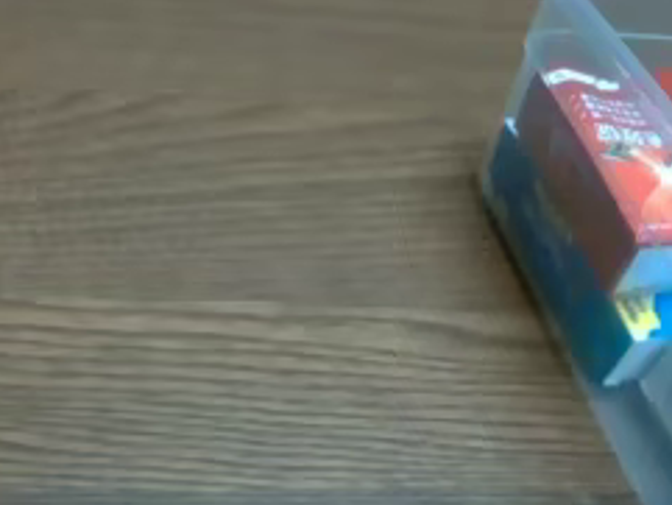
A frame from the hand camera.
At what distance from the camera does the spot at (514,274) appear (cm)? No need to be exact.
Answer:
around 36 cm
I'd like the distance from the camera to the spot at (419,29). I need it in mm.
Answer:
around 479 mm
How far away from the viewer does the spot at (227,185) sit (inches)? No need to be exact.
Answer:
around 14 in
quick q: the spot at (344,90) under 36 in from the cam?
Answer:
yes
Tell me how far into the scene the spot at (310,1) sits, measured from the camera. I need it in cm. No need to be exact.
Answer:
around 47 cm
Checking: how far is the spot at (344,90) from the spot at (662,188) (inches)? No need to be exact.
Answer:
around 7 in
